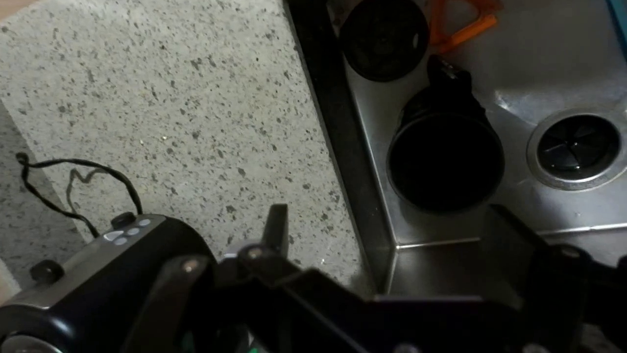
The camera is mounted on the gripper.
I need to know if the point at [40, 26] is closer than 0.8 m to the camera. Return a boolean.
true
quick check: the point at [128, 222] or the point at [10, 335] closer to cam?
Going with the point at [10, 335].
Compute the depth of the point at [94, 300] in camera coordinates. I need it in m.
Around 0.341 m.
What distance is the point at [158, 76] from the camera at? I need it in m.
About 0.399 m from the camera.
